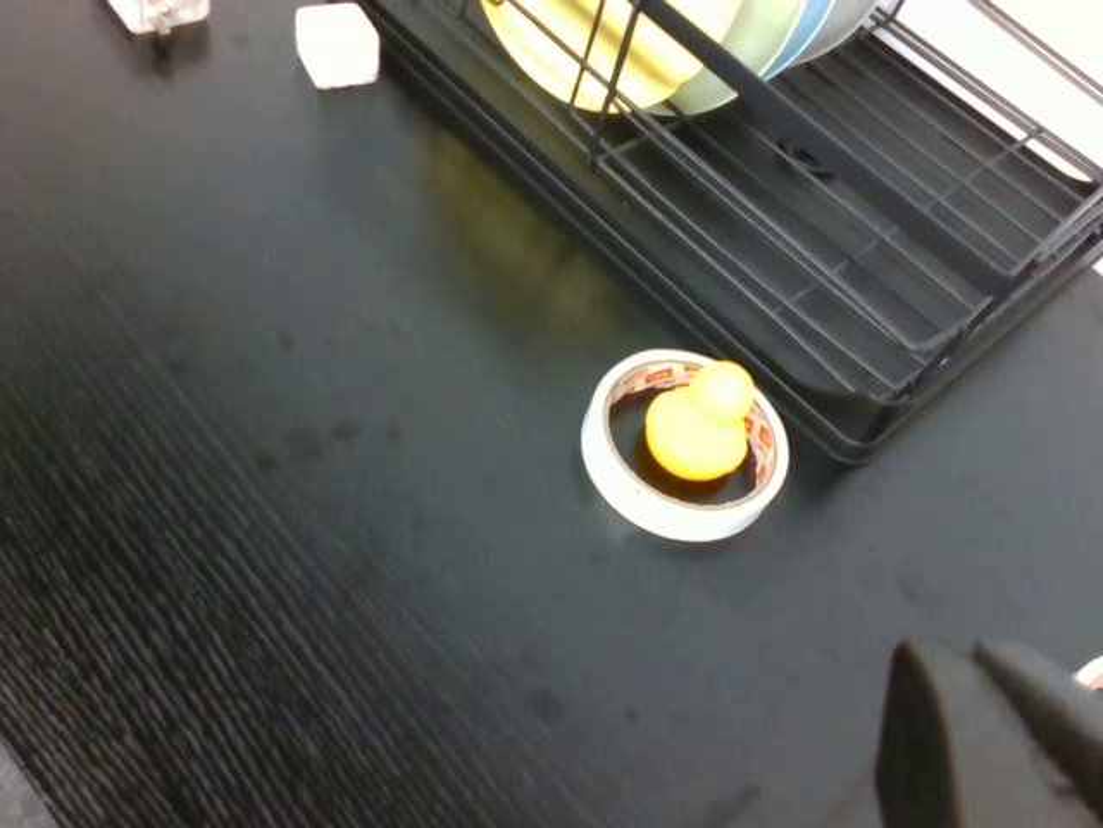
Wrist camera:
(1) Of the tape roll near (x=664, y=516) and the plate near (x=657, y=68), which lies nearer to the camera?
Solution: the tape roll
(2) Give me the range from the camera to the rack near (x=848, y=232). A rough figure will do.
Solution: 58 centimeters
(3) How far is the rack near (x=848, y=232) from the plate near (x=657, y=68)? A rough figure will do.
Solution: 14 centimeters
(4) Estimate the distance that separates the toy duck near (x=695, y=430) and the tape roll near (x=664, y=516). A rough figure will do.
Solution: 4 centimeters
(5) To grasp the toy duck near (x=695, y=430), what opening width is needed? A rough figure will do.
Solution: 4 centimeters
